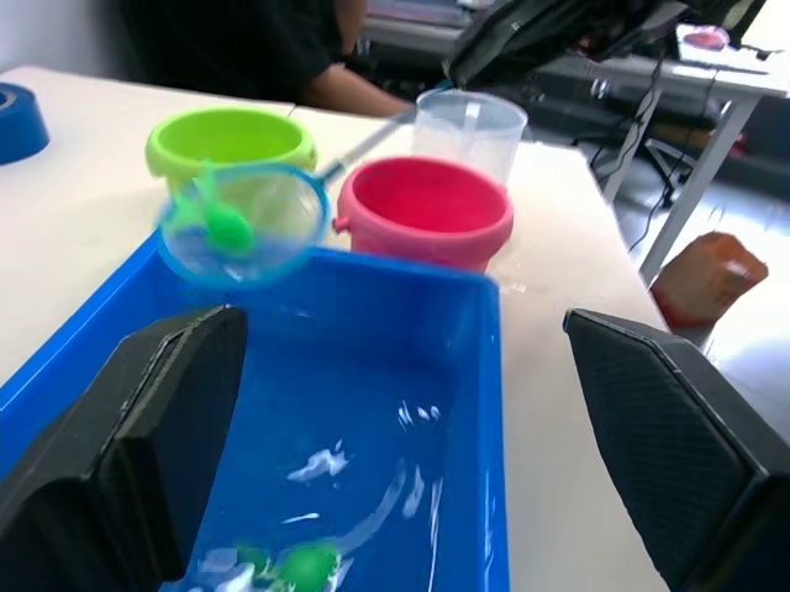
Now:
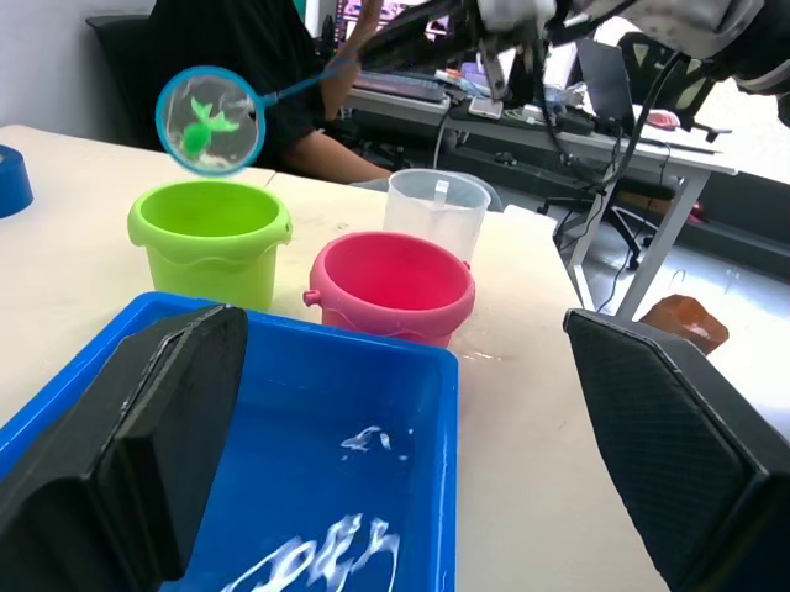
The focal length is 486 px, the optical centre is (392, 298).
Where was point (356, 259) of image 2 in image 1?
[384, 186]
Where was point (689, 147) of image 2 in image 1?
[737, 68]
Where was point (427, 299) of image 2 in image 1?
[460, 227]
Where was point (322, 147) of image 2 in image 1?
[341, 82]
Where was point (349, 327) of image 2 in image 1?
[381, 253]
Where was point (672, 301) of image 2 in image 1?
[709, 238]
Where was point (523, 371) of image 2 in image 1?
[562, 303]
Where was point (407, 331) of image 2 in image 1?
[443, 256]
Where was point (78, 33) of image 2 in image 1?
out of view
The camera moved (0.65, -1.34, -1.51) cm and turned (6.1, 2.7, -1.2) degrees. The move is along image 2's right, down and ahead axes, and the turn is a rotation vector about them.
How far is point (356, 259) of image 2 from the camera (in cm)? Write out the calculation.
Same point in image 1: (384, 186)
Lens distortion: small
With the camera's turn undone = (384, 186) rotated by (-6.1, -2.7, 1.2) degrees = (363, 239)
Disparity in y = 239 - 259 = -20 px
Pixels from centre = 239 - 298 = -59 px
Depth = (focal length * move down - pixels from centre * move ahead) / disparity = (486 * (-1.34) - (-59) * (-1.51)) / (-20) = (-651.24 - 89.09) / (-20) = -740.33 / (-20) = 37.0 cm
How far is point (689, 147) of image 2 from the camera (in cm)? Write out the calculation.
Same point in image 1: (737, 68)
Lens distortion: small
With the camera's turn undone = (737, 68) rotated by (-6.1, -2.7, 1.2) degrees = (694, 141)
Disparity in y = 141 - 147 = -6 px, too small to triangulate
Estimated depth ≈ 110.2 cm
